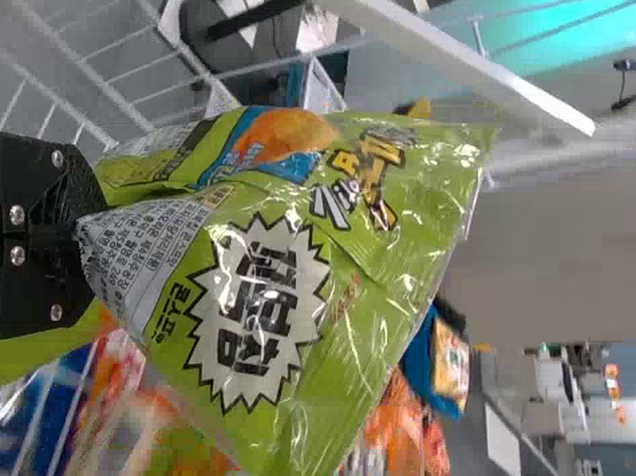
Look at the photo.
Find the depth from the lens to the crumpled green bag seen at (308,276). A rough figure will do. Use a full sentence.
The distance from the camera to the crumpled green bag seen at (308,276) is 5in.
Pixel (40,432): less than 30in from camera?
Yes.
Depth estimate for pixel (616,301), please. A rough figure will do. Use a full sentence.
Relative to the camera, pixel (616,301) sits at a depth of 66in.
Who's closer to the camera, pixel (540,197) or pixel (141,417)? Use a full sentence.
Of the two, pixel (540,197) and pixel (141,417), the one nearest the camera is pixel (141,417).
